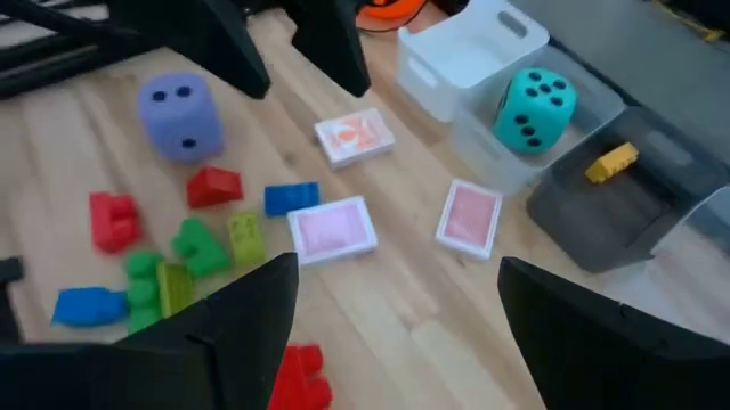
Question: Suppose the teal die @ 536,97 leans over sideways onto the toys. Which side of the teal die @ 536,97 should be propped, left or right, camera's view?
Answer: left

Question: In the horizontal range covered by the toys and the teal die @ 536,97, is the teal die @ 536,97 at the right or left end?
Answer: right

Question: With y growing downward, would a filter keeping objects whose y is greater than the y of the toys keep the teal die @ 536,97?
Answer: no

